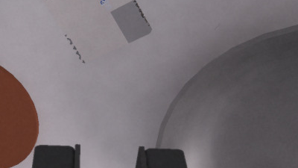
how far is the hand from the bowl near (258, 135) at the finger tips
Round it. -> 0.17 meters.
